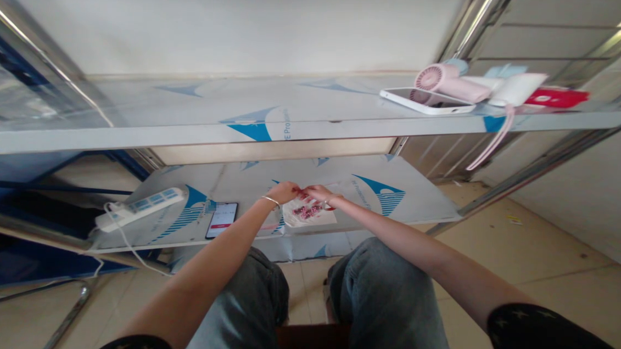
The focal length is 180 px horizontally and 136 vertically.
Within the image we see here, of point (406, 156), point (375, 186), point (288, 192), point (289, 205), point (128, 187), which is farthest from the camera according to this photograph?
point (406, 156)

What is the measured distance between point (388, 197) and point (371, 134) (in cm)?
50.1

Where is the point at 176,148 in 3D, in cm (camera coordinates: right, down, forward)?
(-60.4, -15.4, 76.6)

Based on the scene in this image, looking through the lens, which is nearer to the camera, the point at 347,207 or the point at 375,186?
the point at 347,207

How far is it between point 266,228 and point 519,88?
669 millimetres

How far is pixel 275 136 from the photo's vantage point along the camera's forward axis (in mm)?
236

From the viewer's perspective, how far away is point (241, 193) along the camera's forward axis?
2.159ft

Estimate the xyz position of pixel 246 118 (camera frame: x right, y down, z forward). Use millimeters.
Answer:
(-83, -96, 225)

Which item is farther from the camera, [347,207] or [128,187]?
[128,187]

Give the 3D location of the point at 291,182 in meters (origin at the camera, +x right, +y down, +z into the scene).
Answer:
(-0.049, 0.028, 0.440)

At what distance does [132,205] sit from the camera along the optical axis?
0.56 m

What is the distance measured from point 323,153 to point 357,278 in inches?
27.25

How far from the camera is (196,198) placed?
63.7 centimetres

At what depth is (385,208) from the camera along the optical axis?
0.62 meters

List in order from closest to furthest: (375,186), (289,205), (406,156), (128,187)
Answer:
(289,205) → (375,186) → (128,187) → (406,156)

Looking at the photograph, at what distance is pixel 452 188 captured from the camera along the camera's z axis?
55.79 inches

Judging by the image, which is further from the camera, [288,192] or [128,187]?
[128,187]

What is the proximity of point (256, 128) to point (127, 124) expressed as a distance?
55.8 cm

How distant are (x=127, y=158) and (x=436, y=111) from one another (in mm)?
1029

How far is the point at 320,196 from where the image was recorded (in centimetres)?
42.7

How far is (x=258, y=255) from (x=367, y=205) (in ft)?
1.42

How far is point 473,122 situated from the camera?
266 millimetres

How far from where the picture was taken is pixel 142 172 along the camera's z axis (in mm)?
741
